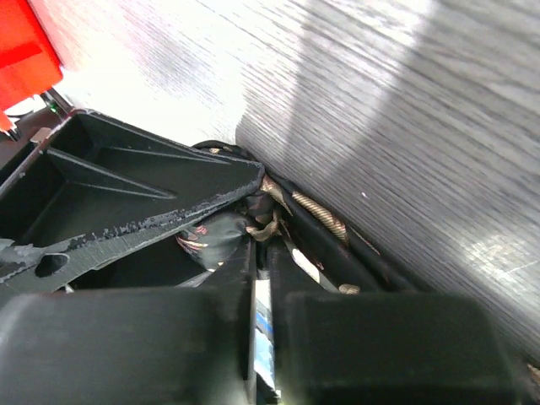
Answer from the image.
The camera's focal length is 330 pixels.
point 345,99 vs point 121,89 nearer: Point 345,99
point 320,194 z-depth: 12.5 centimetres
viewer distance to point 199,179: 13.2 centimetres
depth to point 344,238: 12.3 centimetres
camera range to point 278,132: 12.0 centimetres
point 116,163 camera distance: 13.6 centimetres
